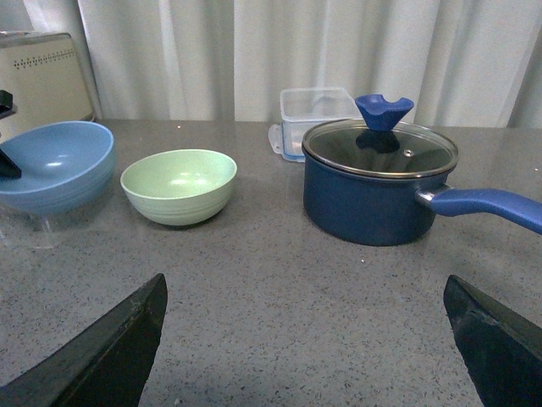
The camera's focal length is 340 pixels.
left or right of the gripper, the long blue handle seen at <512, 207>? Right.
Test item: indicate whether the green bowl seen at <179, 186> is located left or right of the gripper. Left.
Given the gripper's current pointing direction, how far ahead of the fingertips is the green bowl? Roughly is fine. 33 cm.
